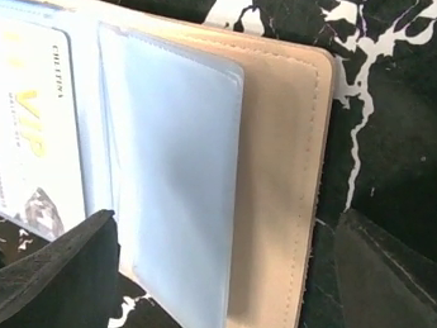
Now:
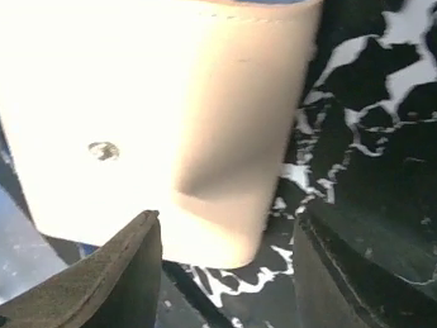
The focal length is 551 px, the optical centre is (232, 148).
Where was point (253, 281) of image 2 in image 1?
[118, 315]
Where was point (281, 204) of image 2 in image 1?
hidden
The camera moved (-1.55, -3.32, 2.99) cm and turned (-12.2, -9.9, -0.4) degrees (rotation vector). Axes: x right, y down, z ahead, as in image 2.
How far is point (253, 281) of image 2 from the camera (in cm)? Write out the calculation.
Match in image 1: (118, 315)
Lens distortion: small
With the camera's turn undone = (118, 315) rotated by (12.2, 9.9, 0.4) degrees = (217, 190)
Shift in y = 190 - 281 = -91 px
Pixels from centre = 190 - 148 = 42 px
Depth = (focal length · move down - pixels from centre · move ahead) / shift = (551 · (-3.32) - 42 · 2.99) / (-91) = (-1829.32 - 125.58) / (-91) = -1954.9 / (-91) = 21.5 cm
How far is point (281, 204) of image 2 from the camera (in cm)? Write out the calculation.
Match in image 1: hidden, so can't triangulate
Depth by eye ≈ 17.8 cm
